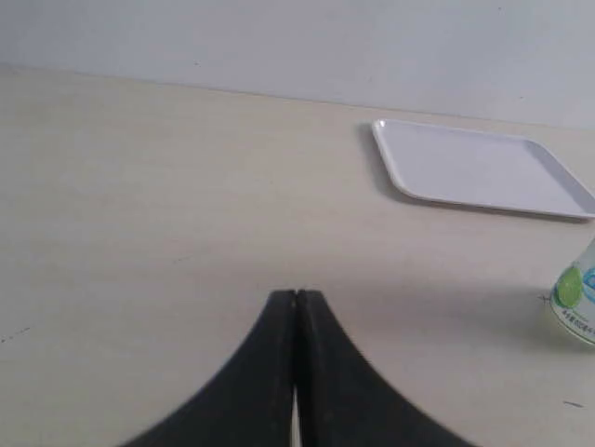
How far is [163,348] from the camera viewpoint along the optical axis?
31.2 centimetres

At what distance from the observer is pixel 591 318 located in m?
0.350

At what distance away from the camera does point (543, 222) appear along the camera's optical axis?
525 mm

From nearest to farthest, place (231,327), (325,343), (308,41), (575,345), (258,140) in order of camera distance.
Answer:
(325,343) → (231,327) → (575,345) → (258,140) → (308,41)

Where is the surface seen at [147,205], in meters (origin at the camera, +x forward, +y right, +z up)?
(0.432, -0.140, -0.002)

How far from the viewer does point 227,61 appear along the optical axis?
65.8cm

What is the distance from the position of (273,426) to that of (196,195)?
1.343 ft

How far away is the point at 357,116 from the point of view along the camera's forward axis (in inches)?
26.84

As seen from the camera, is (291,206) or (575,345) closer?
(575,345)

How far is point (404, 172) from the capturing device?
562 millimetres

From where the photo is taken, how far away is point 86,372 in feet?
0.953

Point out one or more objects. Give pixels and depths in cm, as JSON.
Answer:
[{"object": "tray", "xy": [483, 171], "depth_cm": 59.7}]

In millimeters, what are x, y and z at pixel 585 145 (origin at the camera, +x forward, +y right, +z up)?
(733, 458, 90)

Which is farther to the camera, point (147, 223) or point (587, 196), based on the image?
point (587, 196)

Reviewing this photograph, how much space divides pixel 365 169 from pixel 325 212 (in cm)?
11.4

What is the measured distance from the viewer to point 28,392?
274 mm

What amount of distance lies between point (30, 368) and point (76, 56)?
1.569 feet

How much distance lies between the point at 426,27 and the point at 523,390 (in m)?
0.499
